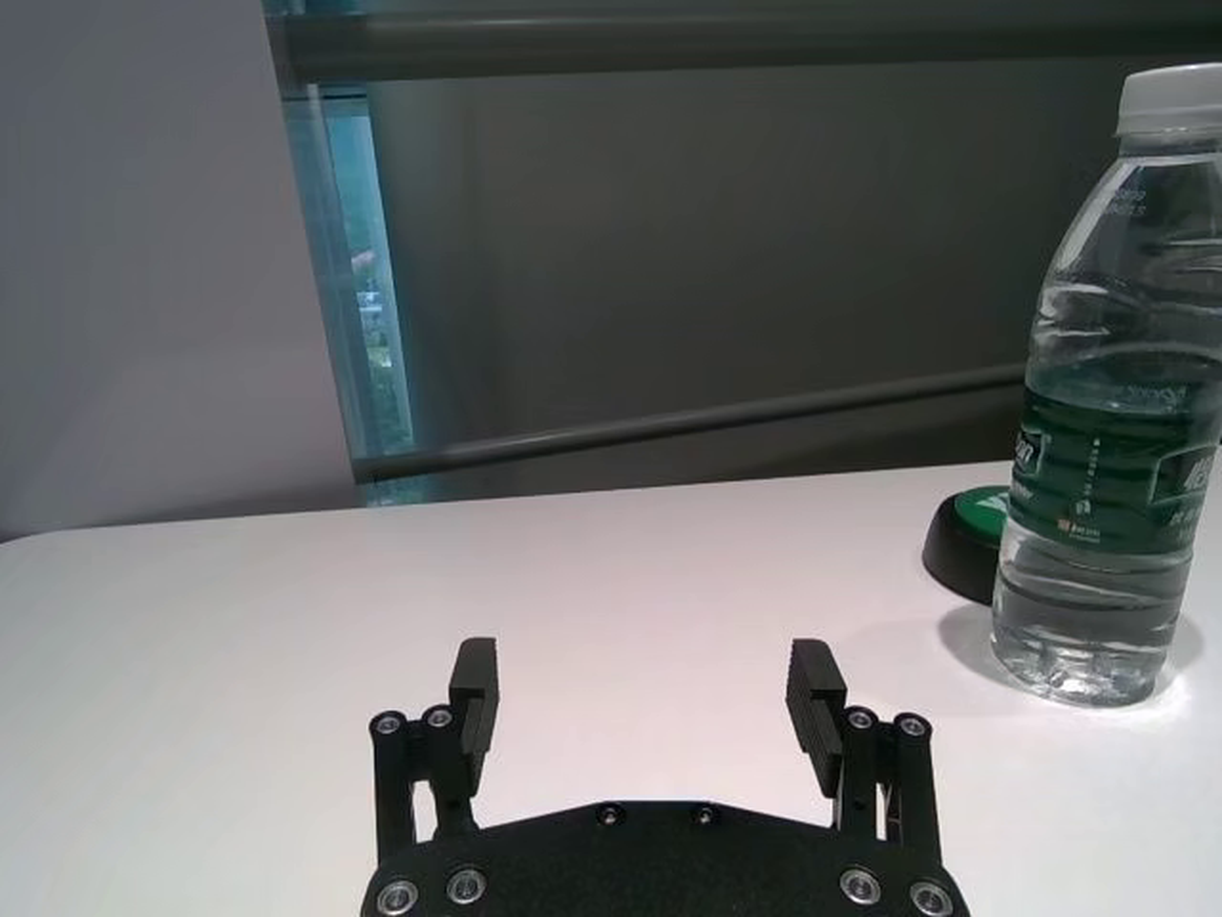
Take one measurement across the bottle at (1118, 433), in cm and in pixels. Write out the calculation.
Physical span ≈ 22.2 cm
Edges: (1080, 702), (1171, 70)
Span in the image = √((1171 - 1080)² + (702 - 70)²) = 639 px
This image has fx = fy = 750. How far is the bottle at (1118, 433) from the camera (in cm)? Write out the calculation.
Depth = focal length × physical span / span in the image = 750 × 22.2 / 639 = 26.1 cm
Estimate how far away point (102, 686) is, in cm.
33.9
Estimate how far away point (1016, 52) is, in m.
0.703
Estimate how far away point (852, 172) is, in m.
0.906
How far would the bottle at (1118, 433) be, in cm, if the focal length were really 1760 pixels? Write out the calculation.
Depth = focal length × physical span / span in the image = 1760 × 22.2 / 639 = 61.1 cm
